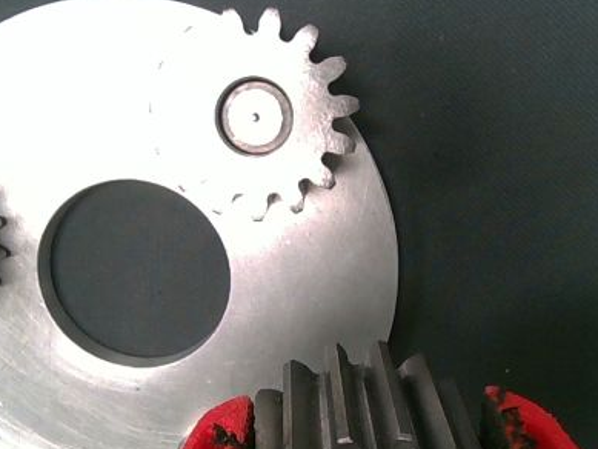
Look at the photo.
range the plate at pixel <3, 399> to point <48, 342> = 2.2 centimetres
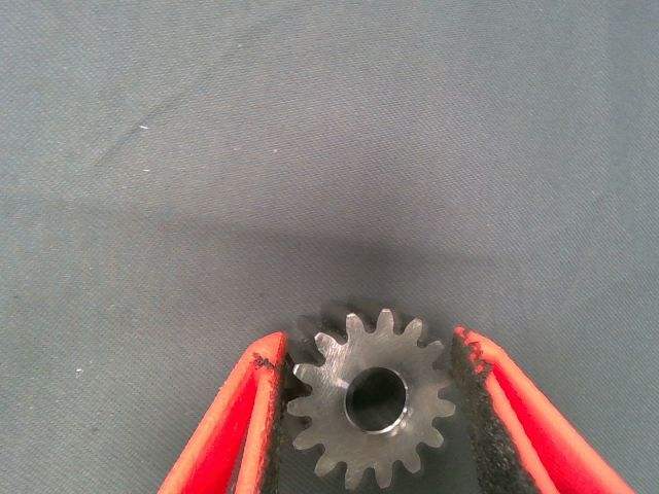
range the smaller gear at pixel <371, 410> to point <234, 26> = 10.9 centimetres
